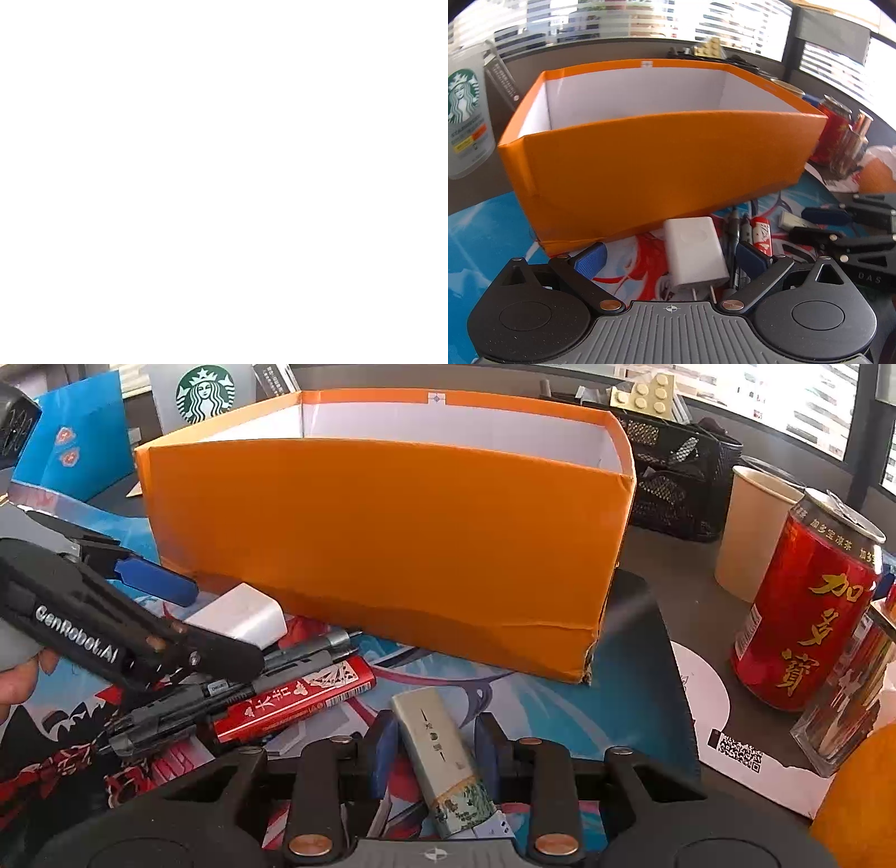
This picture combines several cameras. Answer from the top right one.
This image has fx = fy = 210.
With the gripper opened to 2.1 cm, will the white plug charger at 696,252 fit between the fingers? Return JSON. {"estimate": false}
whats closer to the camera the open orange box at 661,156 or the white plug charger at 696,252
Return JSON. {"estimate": "open orange box"}
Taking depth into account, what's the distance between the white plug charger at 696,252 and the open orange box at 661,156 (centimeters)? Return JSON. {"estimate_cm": 6.9}
